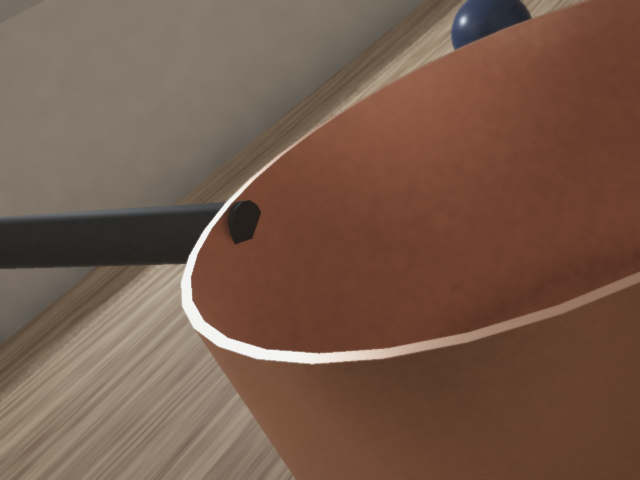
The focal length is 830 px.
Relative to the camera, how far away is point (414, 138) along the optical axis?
13.10 inches

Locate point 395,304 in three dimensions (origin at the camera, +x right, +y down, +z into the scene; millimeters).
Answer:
(31, 27, 343)

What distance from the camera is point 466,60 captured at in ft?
1.06

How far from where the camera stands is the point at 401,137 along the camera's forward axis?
1.087 ft

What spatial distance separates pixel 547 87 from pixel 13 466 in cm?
34.2

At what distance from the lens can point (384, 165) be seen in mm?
332

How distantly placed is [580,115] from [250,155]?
0.49 metres

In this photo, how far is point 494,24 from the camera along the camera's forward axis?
0.61 meters

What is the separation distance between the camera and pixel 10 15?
126.63 inches

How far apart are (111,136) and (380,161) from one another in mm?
462

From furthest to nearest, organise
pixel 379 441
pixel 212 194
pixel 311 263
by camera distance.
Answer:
1. pixel 212 194
2. pixel 311 263
3. pixel 379 441

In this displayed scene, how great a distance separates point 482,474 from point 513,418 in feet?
0.06

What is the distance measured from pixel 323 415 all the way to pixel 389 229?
165 mm

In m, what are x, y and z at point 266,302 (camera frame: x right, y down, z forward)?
(-0.019, 0.022, 0.289)

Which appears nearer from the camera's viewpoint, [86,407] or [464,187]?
[464,187]

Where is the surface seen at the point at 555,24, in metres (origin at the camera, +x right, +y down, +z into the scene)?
(0.088, -0.080, 0.309)

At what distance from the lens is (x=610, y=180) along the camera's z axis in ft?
1.09

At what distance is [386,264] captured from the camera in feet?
1.11

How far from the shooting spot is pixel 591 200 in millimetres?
340

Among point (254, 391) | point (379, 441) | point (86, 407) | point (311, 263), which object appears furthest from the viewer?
point (86, 407)

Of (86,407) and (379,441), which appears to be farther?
(86,407)

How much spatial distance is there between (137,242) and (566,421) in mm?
186
